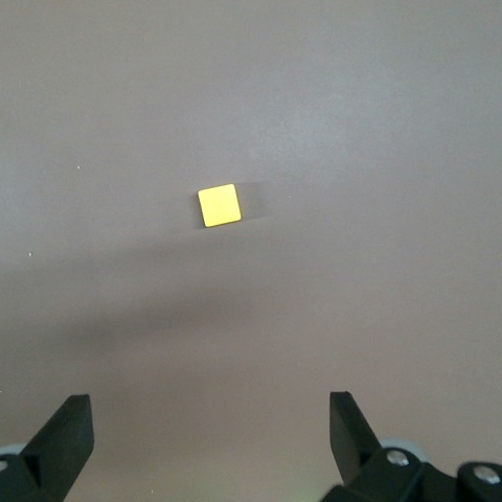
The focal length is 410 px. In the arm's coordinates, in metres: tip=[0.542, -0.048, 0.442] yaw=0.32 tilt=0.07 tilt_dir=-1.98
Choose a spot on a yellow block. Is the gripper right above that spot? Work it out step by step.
Yellow block: at (220, 206)
Spot straight below the gripper: (240, 243)
Offset right in the picture ≈ -0.026 m
Offset up in the picture ≈ 0.057 m
Picture right, in the arm's axes = (cos(yaw), sin(yaw)) = (cos(0.32), sin(0.32)) = (0.949, 0.315)
Picture up, in the arm's axes = (-sin(yaw), cos(yaw)) = (-0.315, 0.949)
Move = offset right × picture right + offset up × picture up = -0.026 × (0.949, 0.315) + 0.057 × (-0.315, 0.949) = (-0.043, 0.046) m
Target = tip + move = (0.542, -0.048) + (-0.043, 0.046) = (0.499, -0.002) m
Distance to move = √((-0.043)² + 0.046²) = 0.063 m
Lined up (within 0.02 m)? 0.063 ≥ 0.02, so no
